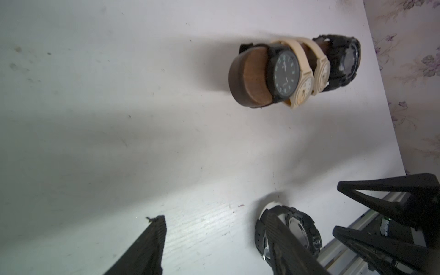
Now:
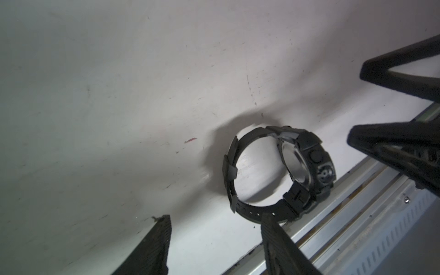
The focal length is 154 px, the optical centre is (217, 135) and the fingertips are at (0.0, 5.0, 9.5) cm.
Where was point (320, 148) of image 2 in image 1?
[314, 226]
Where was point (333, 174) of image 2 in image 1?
[320, 243]
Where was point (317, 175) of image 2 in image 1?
[313, 242]
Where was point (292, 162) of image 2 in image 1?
[297, 231]
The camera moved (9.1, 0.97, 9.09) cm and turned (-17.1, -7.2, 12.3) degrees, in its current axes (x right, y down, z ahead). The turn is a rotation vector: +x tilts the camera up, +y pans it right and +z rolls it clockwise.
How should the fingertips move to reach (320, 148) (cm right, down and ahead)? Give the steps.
Same point in image 1: (314, 226)
Lens distortion: small
Without the rotation = (314, 226) rotated by (17.1, 7.2, -12.3) degrees = (344, 154)
Parallax in x = 344 − 320 = 24 px
Pixels from centre = 344 − 217 = 127 px
Depth = (focal length × move right − pixels from centre × move ahead) / parallax = (154 × 9.1 − 127 × 9.09) / 24 = (1401.4 − 1154.43) / 24 = 246.97 / 24 = 10.3 cm
Right of the camera = (x − centre x) × depth / focal length = (320 − 217) × 10.3 / 154 = 6.9 cm
Down from the camera = (y − centre y) × depth / focal length = (148 − 135) × 10.3 / 154 = 0.9 cm
Offset = (right, down, depth) − fingertips = (6.9, 0.9, 10.3) − (0.0, 5.0, 9.5) = (6.9, -4.1, 0.8) cm
Would closing now pinch that exact spot? no
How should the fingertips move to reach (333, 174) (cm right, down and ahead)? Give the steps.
Same point in image 1: (320, 243)
Lens distortion: small
Without the rotation = (320, 243) rotated by (17.1, 7.2, -12.3) degrees = (350, 168)
Parallax in x = 350 − 333 = 17 px
Pixels from centre = 350 − 217 = 133 px
Depth = (focal length × move right − pixels from centre × move ahead) / parallax = (154 × 9.1 − 133 × 9.09) / 17 = (1401.4 − 1208.97) / 17 = 192.43 / 17 = 11.3 cm
Right of the camera = (x − centre x) × depth / focal length = (333 − 217) × 11.3 / 154 = 8.5 cm
Down from the camera = (y − centre y) × depth / focal length = (174 − 135) × 11.3 / 154 = 2.9 cm
Offset = (right, down, depth) − fingertips = (8.5, 2.9, 11.3) − (0.0, 5.0, 9.5) = (8.5, -2.1, 1.8) cm
Would closing now pinch that exact spot? no
